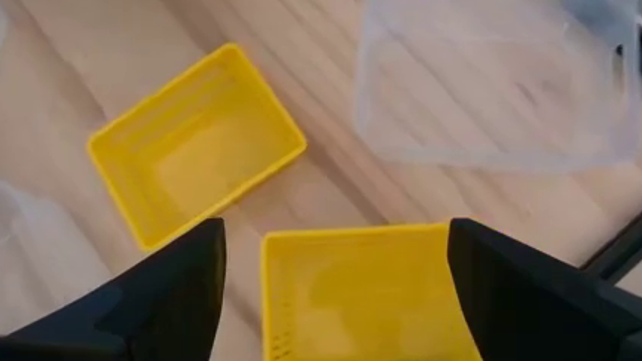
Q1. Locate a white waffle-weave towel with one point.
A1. White waffle-weave towel not found

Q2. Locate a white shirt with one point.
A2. Can't see any white shirt

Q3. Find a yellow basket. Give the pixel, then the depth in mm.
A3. x=369, y=306, 400mm

